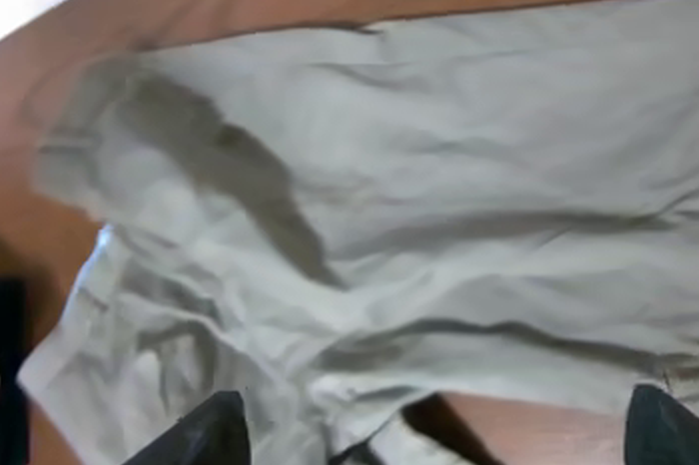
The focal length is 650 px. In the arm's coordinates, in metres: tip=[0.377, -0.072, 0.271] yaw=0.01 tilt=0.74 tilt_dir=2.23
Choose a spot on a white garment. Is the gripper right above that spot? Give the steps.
White garment: at (474, 204)
Spot straight below the gripper: (693, 337)
Error right in the image ~ -0.124 m
Error up in the image ~ 0.077 m
Image right, in the arm's axes = (cos(yaw), sin(yaw)) = (cos(0.01), sin(0.01)) = (1.000, 0.010)
Image up, in the arm's axes = (-sin(yaw), cos(yaw)) = (-0.010, 1.000)
Move = error right * image right + error up * image up = -0.124 * (1.000, 0.010) + 0.077 * (-0.010, 1.000) = (-0.125, 0.076) m
Target = tip + move = (0.377, -0.072) + (-0.125, 0.076) = (0.252, 0.004) m
Length of the move = sqrt((-0.125)**2 + 0.076**2) = 0.146 m
Lined up (within 0.02 m)? 0.146 >= 0.02, so no
